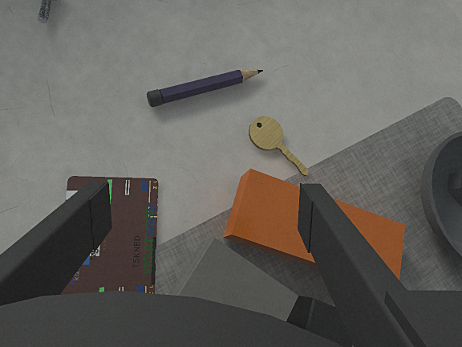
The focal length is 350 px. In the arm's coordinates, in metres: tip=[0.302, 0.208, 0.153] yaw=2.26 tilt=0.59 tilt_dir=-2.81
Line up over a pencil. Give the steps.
Pencil: at (199, 87)
Going straight down, the gripper lands at: (186, 222)
Offset right in the picture ≈ 0.004 m
Offset up in the picture ≈ 0.091 m
Picture right, in the arm's axes = (cos(yaw), sin(yaw)) = (cos(2.26), sin(2.26)) = (-0.636, 0.772)
Picture up, in the arm's axes = (-sin(yaw), cos(yaw)) = (-0.772, -0.636)
Move = offset right × picture right + offset up × picture up = 0.004 × (-0.636, 0.772) + 0.091 × (-0.772, -0.636) = (-0.073, -0.055) m
Goal = tip + move = (0.302, 0.208) + (-0.073, -0.055) = (0.229, 0.153) m
Length of the move = √((-0.073)² + (-0.055)²) = 0.091 m
Already lined up (within 0.02 m)? 0.091 ≥ 0.02, so no
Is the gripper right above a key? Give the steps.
Key: at (273, 140)
Going straight down, the gripper lands at: (186, 222)
Offset right in the picture ≈ 0.059 m
Offset up in the picture ≈ 0.059 m
Picture right, in the arm's axes = (cos(yaw), sin(yaw)) = (cos(2.26), sin(2.26)) = (-0.636, 0.772)
Picture up, in the arm's axes = (-sin(yaw), cos(yaw)) = (-0.772, -0.636)
Move = offset right × picture right + offset up × picture up = 0.059 × (-0.636, 0.772) + 0.059 × (-0.772, -0.636) = (-0.083, 0.008) m
Goal = tip + move = (0.302, 0.208) + (-0.083, 0.008) = (0.219, 0.216) m
Length of the move = √((-0.083)² + 0.008²) = 0.083 m
Lined up (within 0.02 m)? 0.083 ≥ 0.02, so no
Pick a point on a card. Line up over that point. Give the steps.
Card: at (125, 240)
Going straight down, the gripper lands at: (186, 222)
Offset right in the picture ≈ -0.036 m
Offset up in the picture ≈ -0.013 m
Picture right, in the arm's axes = (cos(yaw), sin(yaw)) = (cos(2.26), sin(2.26)) = (-0.636, 0.772)
Picture up, in the arm's axes = (-sin(yaw), cos(yaw)) = (-0.772, -0.636)
Move = offset right × picture right + offset up × picture up = -0.036 × (-0.636, 0.772) + (-0.013) × (-0.772, -0.636) = (0.033, -0.020) m
Goal = tip + move = (0.302, 0.208) + (0.033, -0.020) = (0.335, 0.188) m
Length of the move = √(0.033² + (-0.020)²) = 0.039 m
Already lined up (within 0.02 m)? 0.039 ≥ 0.02, so no
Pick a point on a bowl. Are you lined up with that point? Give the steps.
Bowl: at (447, 207)
Going straight down, the gripper lands at: (186, 222)
Offset right in the picture ≈ 0.197 m
Offset up in the picture ≈ 0.017 m
Picture right, in the arm's axes = (cos(yaw), sin(yaw)) = (cos(2.26), sin(2.26)) = (-0.636, 0.772)
Picture up, in the arm's axes = (-sin(yaw), cos(yaw)) = (-0.772, -0.636)
Move = offset right × picture right + offset up × picture up = 0.197 × (-0.636, 0.772) + 0.017 × (-0.772, -0.636) = (-0.138, 0.141) m
Goal = tip + move = (0.302, 0.208) + (-0.138, 0.141) = (0.164, 0.349) m
Length of the move = √((-0.138)² + 0.141²) = 0.197 m
Lined up (within 0.02 m)? 0.197 ≥ 0.02, so no
